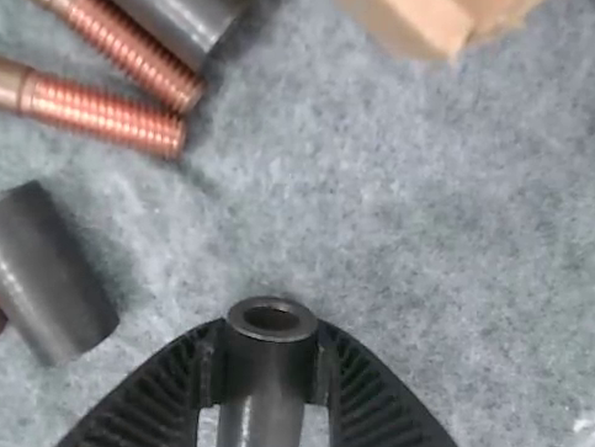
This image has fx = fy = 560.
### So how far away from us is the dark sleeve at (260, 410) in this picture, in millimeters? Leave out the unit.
111

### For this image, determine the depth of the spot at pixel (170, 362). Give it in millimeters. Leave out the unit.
106

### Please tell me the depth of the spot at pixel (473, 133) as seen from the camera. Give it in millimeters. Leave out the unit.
123

